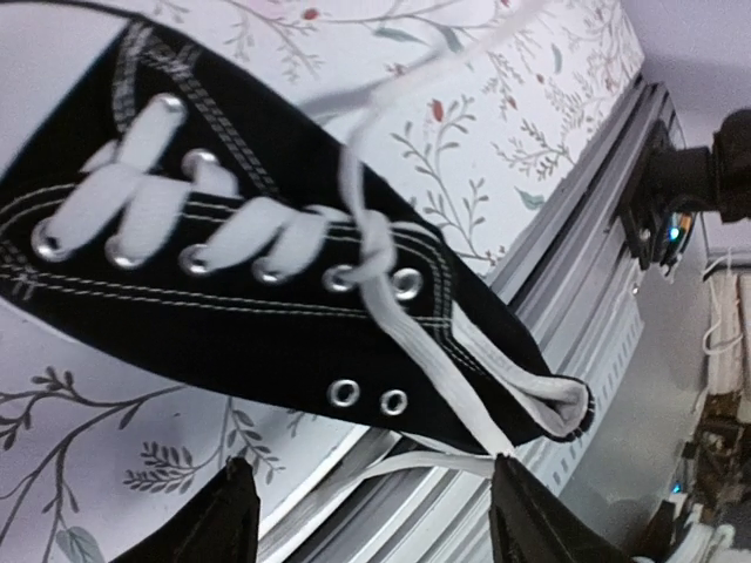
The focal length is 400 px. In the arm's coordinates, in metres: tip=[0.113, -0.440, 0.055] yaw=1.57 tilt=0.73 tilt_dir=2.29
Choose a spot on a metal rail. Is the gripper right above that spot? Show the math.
Metal rail: at (588, 236)
Going straight down, the gripper lands at: (297, 423)
Error right in the image ≈ 0.203 m
Error up in the image ≈ 0.079 m
Image right, in the arm's axes = (cos(yaw), sin(yaw)) = (cos(1.57), sin(1.57)) = (0.001, 1.000)
Image up, in the arm's axes = (-sin(yaw), cos(yaw)) = (-1.000, 0.001)
Move = error right * image right + error up * image up = 0.203 * (0.001, 1.000) + 0.079 * (-1.000, 0.001) = (-0.079, 0.203) m
New position = tip + move = (0.113, -0.440) + (-0.079, 0.203) = (0.034, -0.237) m
Length of the move = sqrt((-0.079)^2 + 0.203^2) = 0.218 m
Lined up (within 0.02 m)? 0.218 >= 0.02, so no
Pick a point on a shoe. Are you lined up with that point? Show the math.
Shoe: at (258, 317)
Going straight down, the gripper lands at: (297, 423)
Error right in the image ≈ -0.024 m
Error up in the image ≈ 0.043 m
Image right, in the arm's axes = (cos(yaw), sin(yaw)) = (cos(1.57), sin(1.57)) = (0.001, 1.000)
Image up, in the arm's axes = (-sin(yaw), cos(yaw)) = (-1.000, 0.001)
Move = error right * image right + error up * image up = -0.024 * (0.001, 1.000) + 0.043 * (-1.000, 0.001) = (-0.043, -0.024) m
New position = tip + move = (0.113, -0.440) + (-0.043, -0.024) = (0.070, -0.464) m
Length of the move = sqrt((-0.043)^2 + (-0.024)^2) = 0.049 m
Lined up (within 0.02 m)? 0.049 >= 0.02, so no
